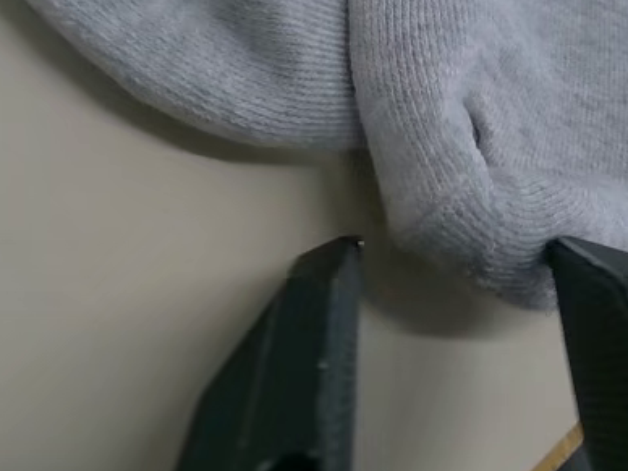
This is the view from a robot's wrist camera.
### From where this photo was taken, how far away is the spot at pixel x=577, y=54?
approx. 0.127 m

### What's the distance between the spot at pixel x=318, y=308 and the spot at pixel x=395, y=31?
approx. 0.042 m

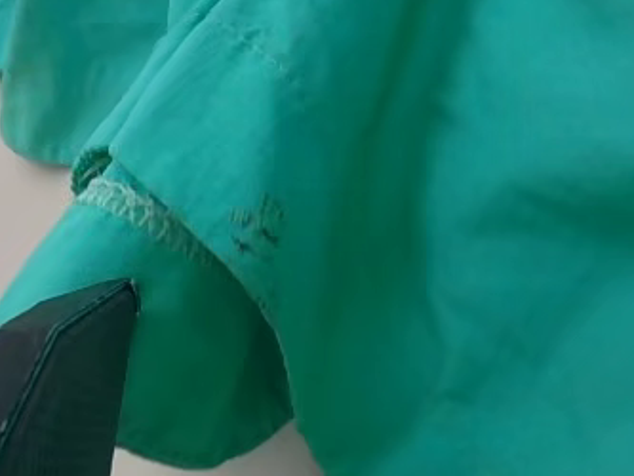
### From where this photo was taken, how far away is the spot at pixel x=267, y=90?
approx. 0.100 m

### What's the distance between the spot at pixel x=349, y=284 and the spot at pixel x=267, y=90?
approx. 0.029 m

